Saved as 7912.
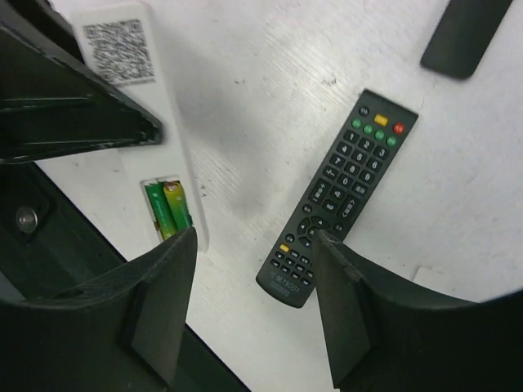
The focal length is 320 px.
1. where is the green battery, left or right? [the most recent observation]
left
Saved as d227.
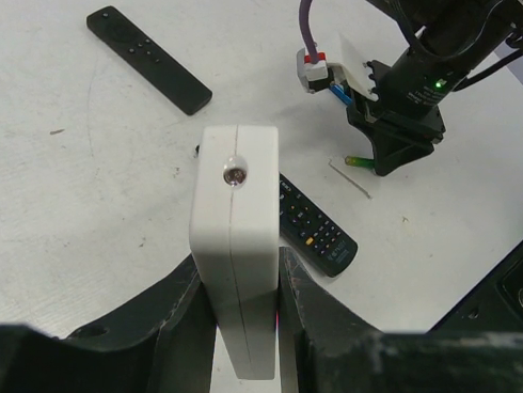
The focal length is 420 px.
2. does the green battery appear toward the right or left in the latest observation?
right
